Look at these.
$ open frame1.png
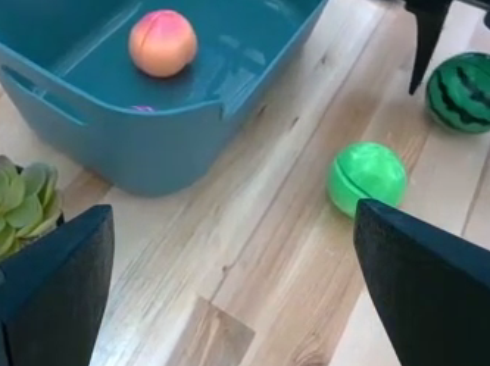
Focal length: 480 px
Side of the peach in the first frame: left.
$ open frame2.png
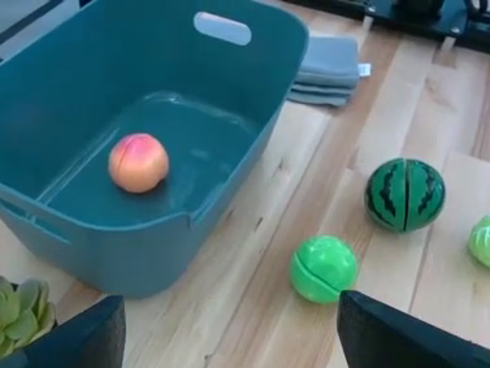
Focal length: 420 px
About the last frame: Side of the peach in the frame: left.
